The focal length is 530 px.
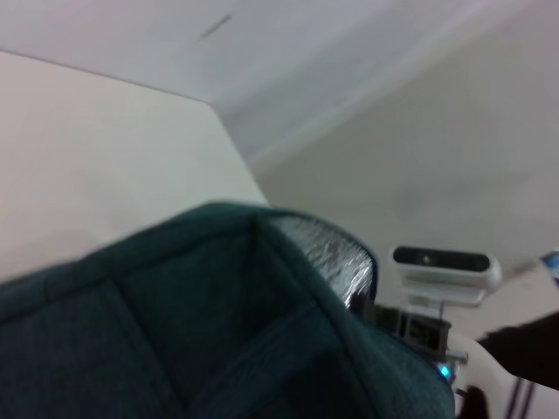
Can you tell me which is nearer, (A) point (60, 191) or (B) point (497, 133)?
(A) point (60, 191)

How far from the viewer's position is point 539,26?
1.309 metres

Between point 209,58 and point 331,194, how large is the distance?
0.879 metres

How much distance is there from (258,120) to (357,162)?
1.619ft

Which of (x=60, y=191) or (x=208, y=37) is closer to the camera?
(x=60, y=191)

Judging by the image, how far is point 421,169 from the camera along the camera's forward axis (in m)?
1.459

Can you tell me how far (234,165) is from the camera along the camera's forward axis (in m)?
0.820

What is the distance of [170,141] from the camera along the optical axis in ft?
2.199

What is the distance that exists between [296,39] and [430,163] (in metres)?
0.779

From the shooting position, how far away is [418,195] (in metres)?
1.479

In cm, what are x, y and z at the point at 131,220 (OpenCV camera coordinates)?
(-13.7, 0.8, 51.3)

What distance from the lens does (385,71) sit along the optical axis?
120.4 centimetres

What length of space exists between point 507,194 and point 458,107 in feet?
0.880

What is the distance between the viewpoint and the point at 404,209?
1497 mm

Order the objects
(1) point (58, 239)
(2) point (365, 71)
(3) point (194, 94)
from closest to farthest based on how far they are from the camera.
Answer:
1. (1) point (58, 239)
2. (3) point (194, 94)
3. (2) point (365, 71)

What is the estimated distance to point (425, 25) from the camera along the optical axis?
1.033 metres

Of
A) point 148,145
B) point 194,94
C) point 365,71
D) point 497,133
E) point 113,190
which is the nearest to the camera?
point 113,190

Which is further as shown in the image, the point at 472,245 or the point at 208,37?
the point at 472,245

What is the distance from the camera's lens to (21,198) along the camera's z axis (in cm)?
40.5

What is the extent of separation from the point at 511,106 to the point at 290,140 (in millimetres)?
569

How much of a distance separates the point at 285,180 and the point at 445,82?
503 millimetres

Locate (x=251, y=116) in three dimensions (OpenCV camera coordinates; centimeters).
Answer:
(-4.2, -18.5, 102.6)

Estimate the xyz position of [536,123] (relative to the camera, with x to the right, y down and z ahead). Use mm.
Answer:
(669, -226, 1368)
